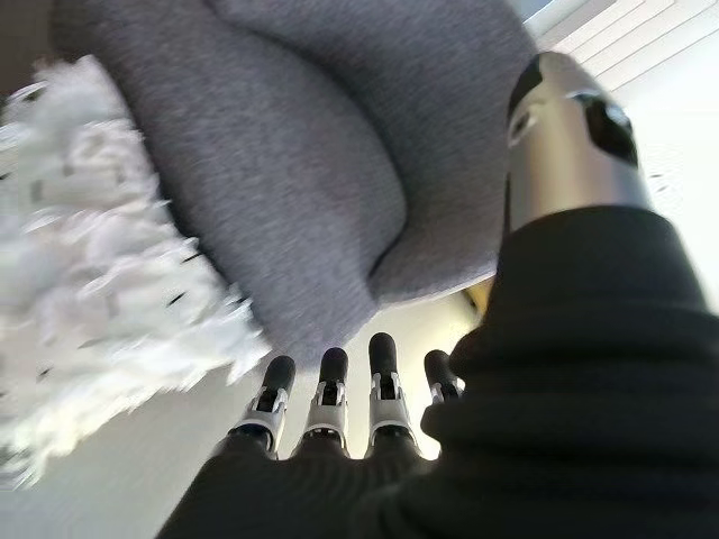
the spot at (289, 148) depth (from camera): 21.3 inches
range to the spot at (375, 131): 33.5 inches
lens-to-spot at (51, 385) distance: 15.7 inches
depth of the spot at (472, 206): 26.6 inches
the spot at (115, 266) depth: 14.7 inches
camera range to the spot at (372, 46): 29.6 inches
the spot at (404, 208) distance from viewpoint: 32.3 inches
